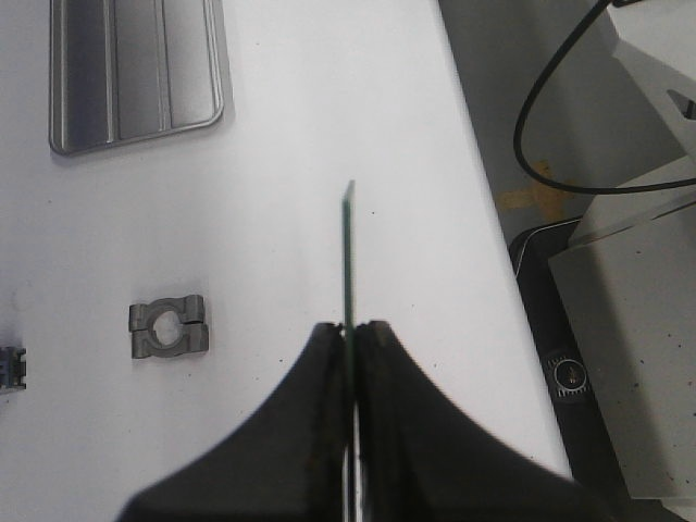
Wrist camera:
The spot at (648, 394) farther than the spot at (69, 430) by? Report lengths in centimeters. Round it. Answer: Just about 32 cm.
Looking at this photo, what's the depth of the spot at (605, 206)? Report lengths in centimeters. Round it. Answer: Roughly 85 cm from the viewpoint.
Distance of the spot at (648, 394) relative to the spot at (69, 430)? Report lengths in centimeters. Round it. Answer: Close to 67 cm.
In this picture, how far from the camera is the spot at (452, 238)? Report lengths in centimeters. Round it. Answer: It's roughly 37 cm from the lens.
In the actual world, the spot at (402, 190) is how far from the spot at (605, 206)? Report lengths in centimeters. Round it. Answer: Approximately 59 cm.
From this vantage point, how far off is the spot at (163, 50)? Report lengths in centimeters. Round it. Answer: Roughly 45 cm from the viewpoint.
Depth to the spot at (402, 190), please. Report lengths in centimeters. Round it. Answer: I'd say 38 cm.
